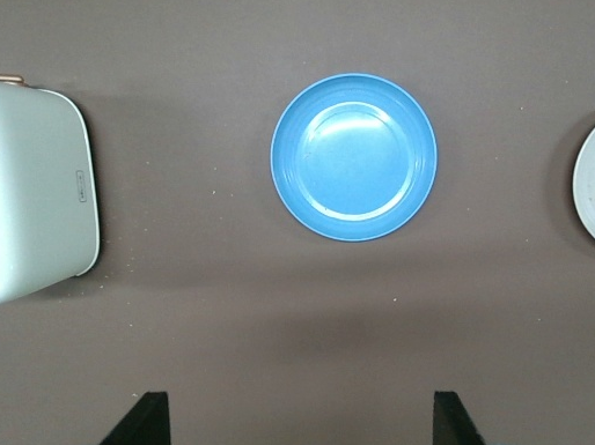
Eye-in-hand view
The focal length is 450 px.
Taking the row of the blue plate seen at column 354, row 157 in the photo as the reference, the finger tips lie below it.
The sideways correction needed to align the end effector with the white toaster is 289 mm left.
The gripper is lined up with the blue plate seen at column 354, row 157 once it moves 38 mm right and 118 mm up.
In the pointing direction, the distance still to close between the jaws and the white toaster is 278 mm.
